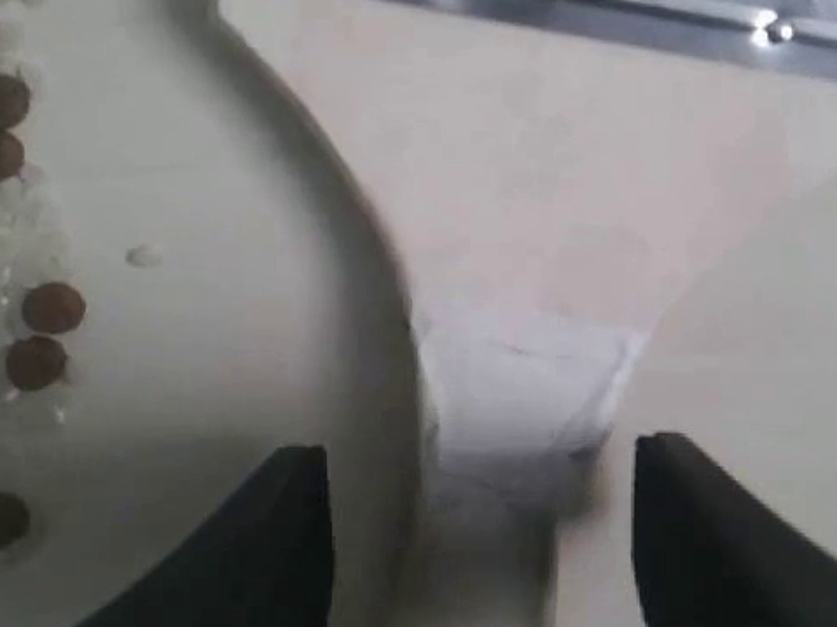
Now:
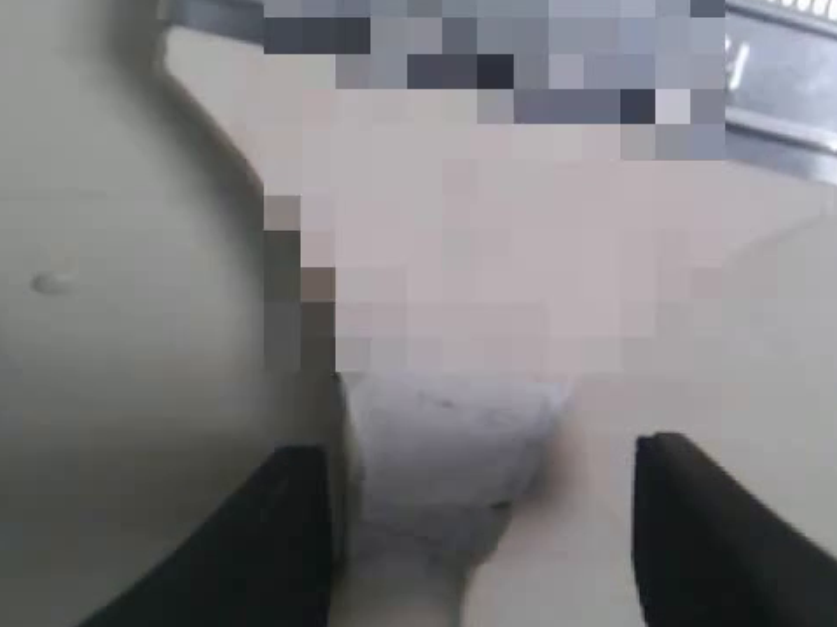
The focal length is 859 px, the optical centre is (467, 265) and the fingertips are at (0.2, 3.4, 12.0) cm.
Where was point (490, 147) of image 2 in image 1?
[554, 77]
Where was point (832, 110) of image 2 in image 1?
out of view
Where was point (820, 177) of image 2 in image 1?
out of view
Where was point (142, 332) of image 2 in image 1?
[231, 298]
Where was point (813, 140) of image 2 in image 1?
out of view
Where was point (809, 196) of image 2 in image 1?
out of view
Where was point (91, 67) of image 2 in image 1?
[152, 28]
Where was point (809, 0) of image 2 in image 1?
out of view
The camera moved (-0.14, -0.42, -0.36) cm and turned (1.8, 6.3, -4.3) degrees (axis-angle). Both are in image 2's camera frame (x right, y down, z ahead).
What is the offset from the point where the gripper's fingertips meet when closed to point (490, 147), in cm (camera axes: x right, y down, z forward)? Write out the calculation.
Match in image 1: (554, 77)
Lens distortion: small
With the camera's turn undone = (554, 77) rotated by (-1.8, -6.3, 4.3) degrees = (472, 110)
Shift in y = 110 - 147 = -37 px
Pixels from centre = 110 - 265 = -155 px
Depth = (focal length * move down - pixels from centre * move ahead) / shift = (859 * (-0.42) - (-155) * (-0.36)) / (-37) = (-360.78 - 55.8) / (-37) = -416.58 / (-37) = 11.3 cm
Right of the camera = (x - centre x) * depth / focal length = (490 - 467) * 11.3 / 859 = 0.3 cm
Down from the camera = (y - centre y) * depth / focal length = (147 - 265) * 11.3 / 859 = -1.6 cm
Offset = (right, down, depth) - fingertips = (0.3, -1.6, 11.3) - (0.2, 3.4, 12.0) = (0.1, -5.0, -0.7) cm
If I closed now, would that point be between the fingertips? no
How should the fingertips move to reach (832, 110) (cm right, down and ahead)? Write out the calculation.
Match in image 1: out of view, so can't triangulate
Depth by eye: about 11.5 cm
Right of the camera = (x - centre x) * depth / focal length = (832 - 467) * 11.5 / 859 = 4.9 cm
Down from the camera = (y - centre y) * depth / focal length = (110 - 265) * 11.5 / 859 = -2.1 cm
Offset = (right, down, depth) - fingertips = (4.9, -2.1, 11.5) - (0.2, 3.4, 12.0) = (4.7, -5.5, -0.5) cm
If I closed now, would that point be between the fingertips? no
